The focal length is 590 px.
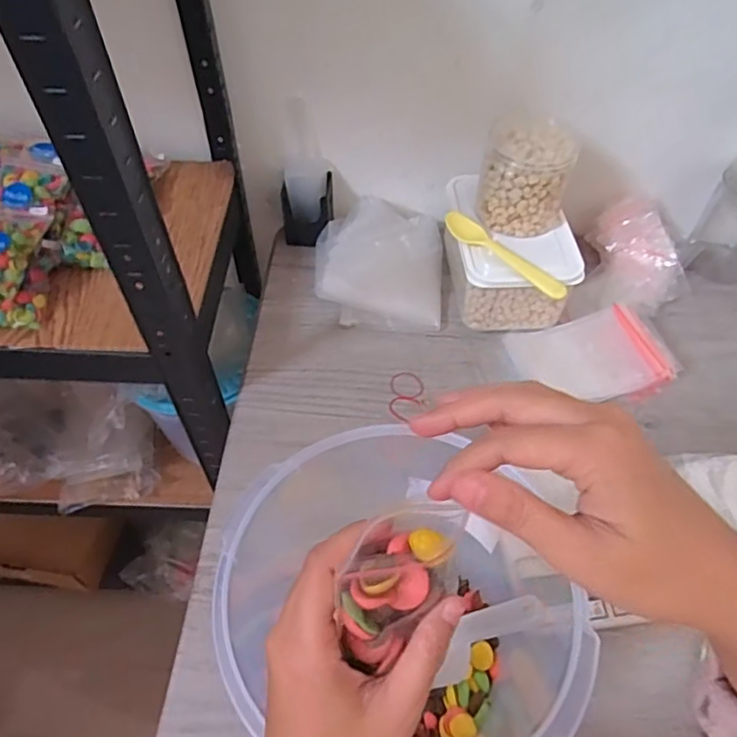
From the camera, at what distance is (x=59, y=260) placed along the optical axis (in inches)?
24.23

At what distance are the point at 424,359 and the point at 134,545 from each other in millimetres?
852

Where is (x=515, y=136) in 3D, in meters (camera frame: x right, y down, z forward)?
(0.159, -0.250, 0.633)

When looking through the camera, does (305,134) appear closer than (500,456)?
No

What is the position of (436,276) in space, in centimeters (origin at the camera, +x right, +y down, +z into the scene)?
(8.5, -11.6, 74.0)

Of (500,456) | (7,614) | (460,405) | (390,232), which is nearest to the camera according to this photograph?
(500,456)

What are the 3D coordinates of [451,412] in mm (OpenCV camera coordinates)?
(35, 19, 249)

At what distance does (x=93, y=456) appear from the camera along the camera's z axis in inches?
31.34

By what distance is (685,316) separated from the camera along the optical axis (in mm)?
714

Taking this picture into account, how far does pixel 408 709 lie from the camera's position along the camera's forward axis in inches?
9.48

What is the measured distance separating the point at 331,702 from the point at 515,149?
21.71 inches

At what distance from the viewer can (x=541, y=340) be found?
0.682 m

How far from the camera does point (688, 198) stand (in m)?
0.760

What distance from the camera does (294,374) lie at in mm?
659

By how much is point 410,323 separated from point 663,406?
29.4 cm

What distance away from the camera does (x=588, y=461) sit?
0.208 m

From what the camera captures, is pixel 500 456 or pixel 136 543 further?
pixel 136 543

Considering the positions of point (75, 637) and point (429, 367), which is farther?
point (75, 637)

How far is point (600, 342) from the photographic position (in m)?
0.655

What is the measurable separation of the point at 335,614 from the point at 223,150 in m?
0.637

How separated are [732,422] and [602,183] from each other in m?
0.341

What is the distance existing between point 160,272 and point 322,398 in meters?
0.230

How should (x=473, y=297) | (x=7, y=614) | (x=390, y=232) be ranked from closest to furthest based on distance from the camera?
1. (x=473, y=297)
2. (x=390, y=232)
3. (x=7, y=614)
